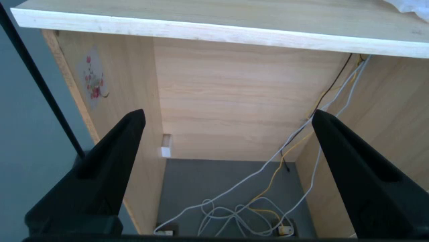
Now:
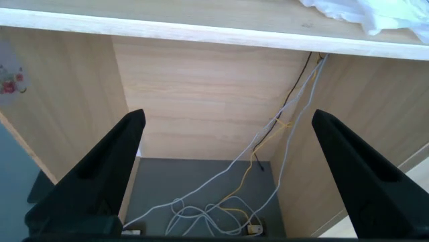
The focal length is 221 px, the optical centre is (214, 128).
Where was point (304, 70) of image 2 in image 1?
[341, 72]
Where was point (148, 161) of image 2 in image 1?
[177, 162]
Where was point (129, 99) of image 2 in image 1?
[163, 100]
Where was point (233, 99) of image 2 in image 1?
[266, 101]
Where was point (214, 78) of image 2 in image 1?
[250, 81]
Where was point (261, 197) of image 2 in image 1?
[290, 198]
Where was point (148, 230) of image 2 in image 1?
[180, 231]
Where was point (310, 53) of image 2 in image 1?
[350, 55]
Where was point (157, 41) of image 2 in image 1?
[199, 43]
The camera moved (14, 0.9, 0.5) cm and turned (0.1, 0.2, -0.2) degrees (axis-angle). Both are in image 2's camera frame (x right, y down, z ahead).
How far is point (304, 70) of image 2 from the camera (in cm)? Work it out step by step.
Match in image 1: (341, 72)
Lens distortion: small
With the camera's turn undone = (341, 72) rotated by (-0.1, -0.2, 0.2) degrees = (340, 73)
Disparity in x = 340 - 304 = 36 px
Pixels from centre = 340 - 214 = 126 px
Depth = (focal length * move right - pixels from centre * move ahead) / disparity = (221 * 14 - 126 * 0.5) / 36 = (3094 - 63) / 36 = 3031 / 36 = 84.2 cm
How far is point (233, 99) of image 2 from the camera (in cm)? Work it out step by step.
Match in image 1: (266, 101)
Lens distortion: small
With the camera's turn undone = (266, 101) rotated by (-0.1, -0.2, 0.2) degrees = (265, 102)
Disparity in x = 265 - 233 = 32 px
Pixels from centre = 265 - 214 = 51 px
Depth = (focal length * move right - pixels from centre * move ahead) / disparity = (221 * 14 - 51 * 0.5) / 32 = (3094 - 25.5) / 32 = 3068.5 / 32 = 95.9 cm
